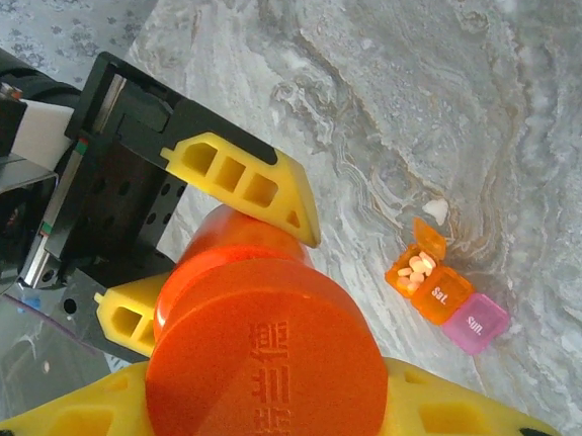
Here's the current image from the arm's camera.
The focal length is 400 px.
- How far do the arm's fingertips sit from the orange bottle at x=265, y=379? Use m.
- approx. 0.018 m
